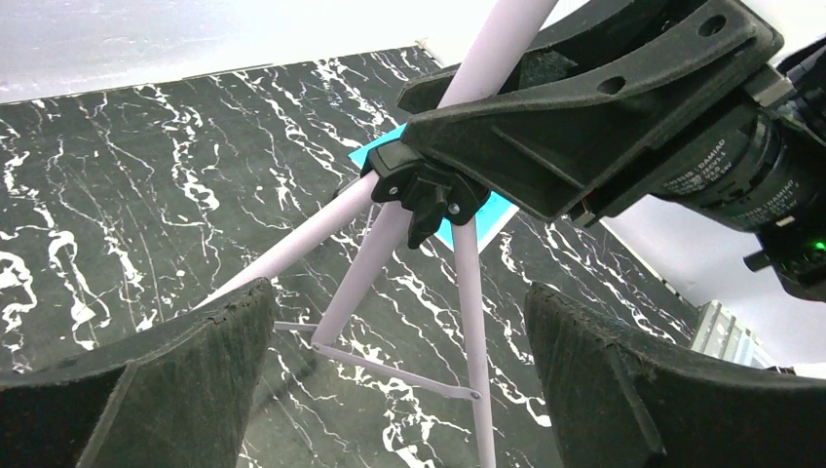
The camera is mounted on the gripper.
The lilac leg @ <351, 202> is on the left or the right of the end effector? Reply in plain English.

To center on the lilac leg @ <351, 202>, the arm must translate left.

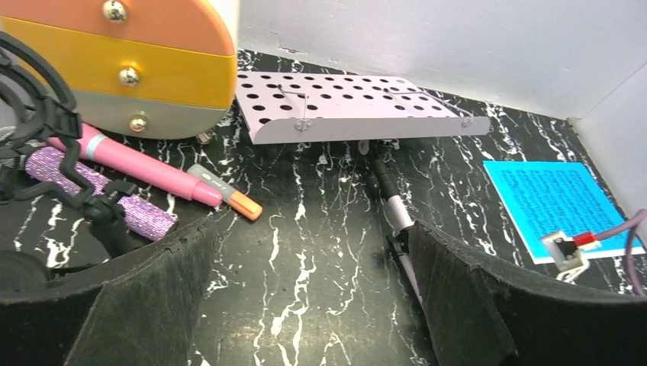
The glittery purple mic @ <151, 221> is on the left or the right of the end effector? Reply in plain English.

To center on the glittery purple mic @ <151, 221>, the arm must translate left.

